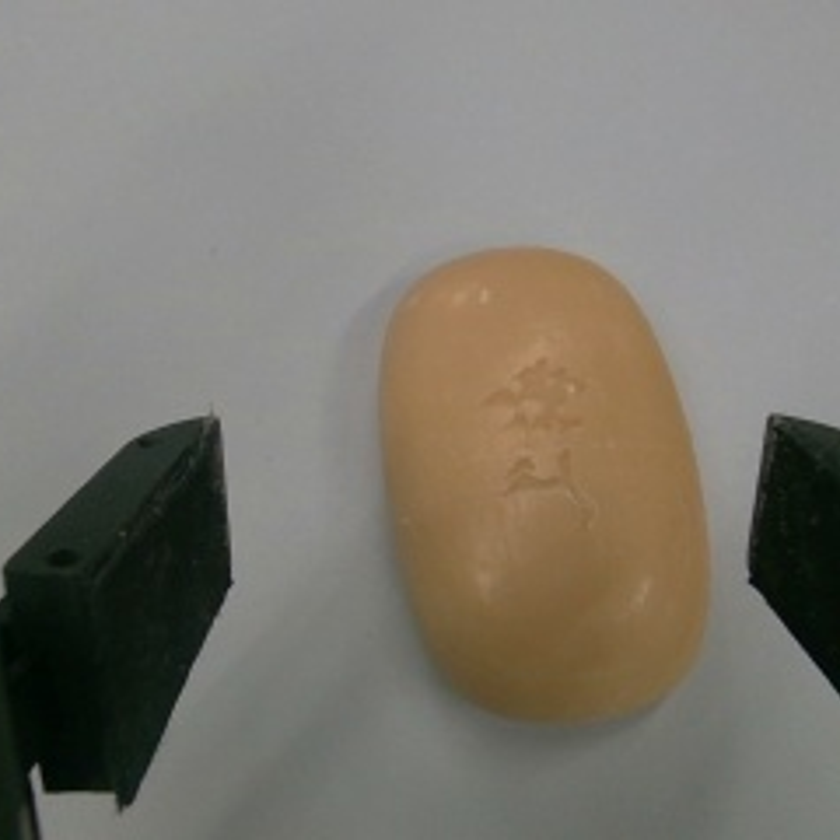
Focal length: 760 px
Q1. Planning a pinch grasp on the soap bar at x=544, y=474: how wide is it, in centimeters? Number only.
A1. 5.6

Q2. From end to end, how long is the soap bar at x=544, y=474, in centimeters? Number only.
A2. 8.8

